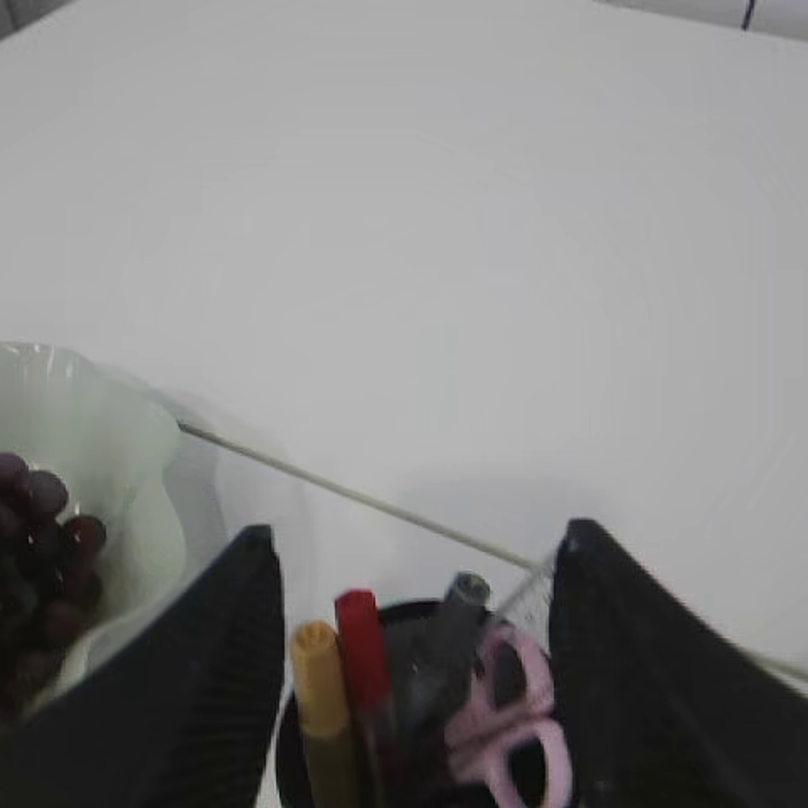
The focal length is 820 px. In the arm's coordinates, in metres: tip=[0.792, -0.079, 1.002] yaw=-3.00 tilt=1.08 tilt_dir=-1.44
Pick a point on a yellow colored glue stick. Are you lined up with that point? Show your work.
Yellow colored glue stick: pixel (320, 687)
Spot straight below the gripper: (404, 757)
Offset right in the picture ≈ -0.022 m
Offset up in the picture ≈ 0.011 m
Picture right, in the arm's axes = (cos(yaw), sin(yaw)) = (cos(-3.00), sin(-3.00)) = (-0.990, -0.141)
Picture up, in the arm's axes = (-sin(yaw), cos(yaw)) = (0.141, -0.990)
Move = offset right * picture right + offset up * picture up = -0.022 * (-0.990, -0.141) + 0.011 * (0.141, -0.990) = (0.023, -0.008) m
Goal = tip + move = (0.792, -0.079) + (0.023, -0.008) = (0.815, -0.087) m
Distance to move = sqrt(0.023^2 + (-0.008)^2) = 0.024 m
Lined up (within 0.02 m)? 0.024 >= 0.02, so no
